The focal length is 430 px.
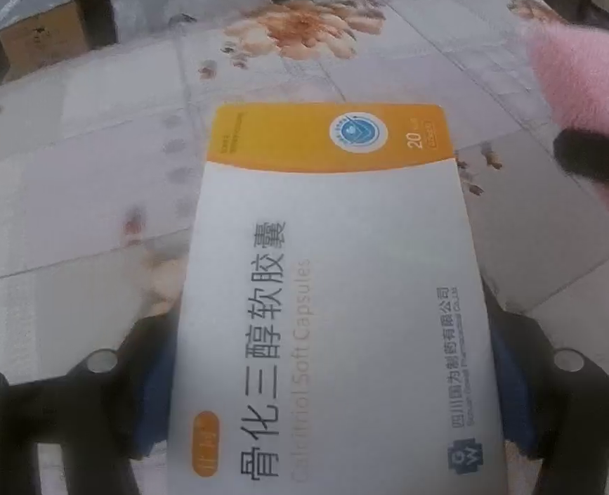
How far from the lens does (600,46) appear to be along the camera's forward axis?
12.9 centimetres

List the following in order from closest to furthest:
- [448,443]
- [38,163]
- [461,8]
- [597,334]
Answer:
[448,443], [597,334], [38,163], [461,8]

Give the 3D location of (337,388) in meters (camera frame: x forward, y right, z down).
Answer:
(0.087, 0.006, 0.030)

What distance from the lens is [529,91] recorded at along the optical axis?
0.268m

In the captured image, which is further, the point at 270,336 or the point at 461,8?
the point at 461,8

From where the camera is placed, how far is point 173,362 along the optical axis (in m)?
0.091

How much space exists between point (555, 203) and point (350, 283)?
17.0 cm

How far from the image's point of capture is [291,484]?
77mm

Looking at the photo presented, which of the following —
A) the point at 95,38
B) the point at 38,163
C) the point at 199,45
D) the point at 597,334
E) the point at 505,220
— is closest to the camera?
the point at 597,334

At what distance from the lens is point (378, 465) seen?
78 mm

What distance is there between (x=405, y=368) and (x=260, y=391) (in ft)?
0.100

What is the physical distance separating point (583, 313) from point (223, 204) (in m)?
0.168

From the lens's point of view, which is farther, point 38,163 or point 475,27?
point 475,27

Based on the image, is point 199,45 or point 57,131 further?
point 199,45

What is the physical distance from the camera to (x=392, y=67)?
0.946ft

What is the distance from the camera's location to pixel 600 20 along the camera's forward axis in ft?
4.326

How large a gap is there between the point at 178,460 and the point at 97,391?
22 millimetres

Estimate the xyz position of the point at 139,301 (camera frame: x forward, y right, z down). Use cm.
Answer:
(18.6, -7.5, 2.7)

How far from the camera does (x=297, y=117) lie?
0.404 ft

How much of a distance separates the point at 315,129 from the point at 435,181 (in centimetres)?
3.7

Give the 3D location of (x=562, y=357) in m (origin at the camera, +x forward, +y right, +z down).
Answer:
(0.076, 0.052, 0.025)

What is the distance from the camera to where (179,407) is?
8.6cm

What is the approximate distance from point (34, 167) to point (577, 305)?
0.319 meters
